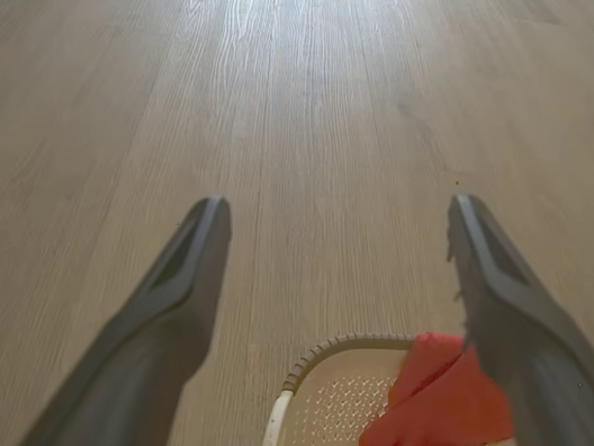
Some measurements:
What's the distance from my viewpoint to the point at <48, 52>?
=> 36.5 inches
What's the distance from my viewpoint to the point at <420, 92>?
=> 38.5 inches
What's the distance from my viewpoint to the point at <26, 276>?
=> 25.6 inches
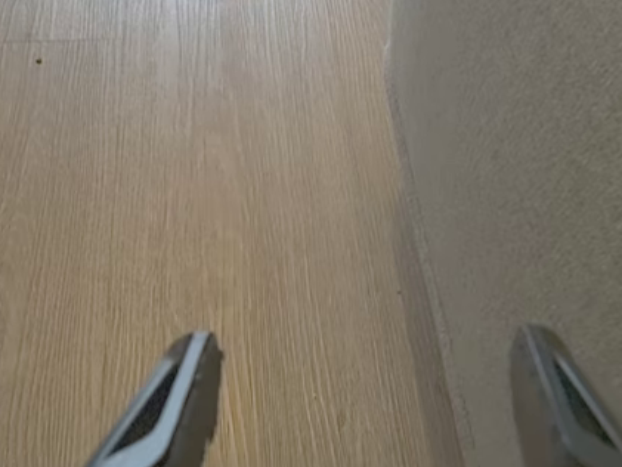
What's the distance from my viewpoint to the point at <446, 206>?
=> 12.5 inches
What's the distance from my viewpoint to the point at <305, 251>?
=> 20.0 inches
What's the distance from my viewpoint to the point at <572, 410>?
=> 3.6 inches
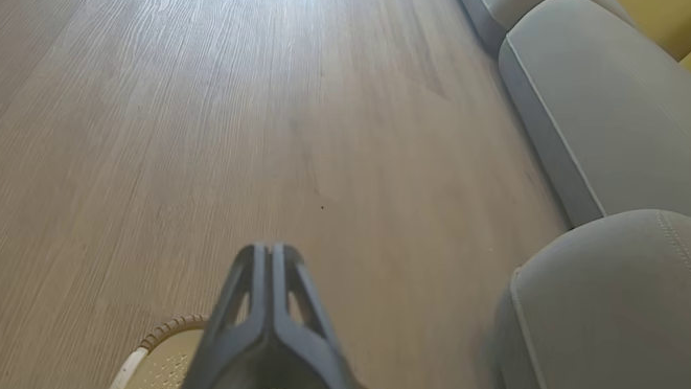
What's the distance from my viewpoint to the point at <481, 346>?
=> 33.9 inches
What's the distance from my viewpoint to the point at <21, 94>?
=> 25.5 inches
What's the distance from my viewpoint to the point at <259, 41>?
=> 43.0 inches
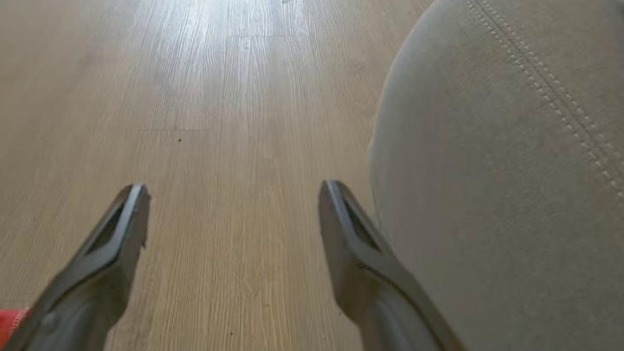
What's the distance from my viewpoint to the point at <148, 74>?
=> 30.4 inches
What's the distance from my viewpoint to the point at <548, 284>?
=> 9.8 inches
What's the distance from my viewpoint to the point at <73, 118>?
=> 26.7 inches
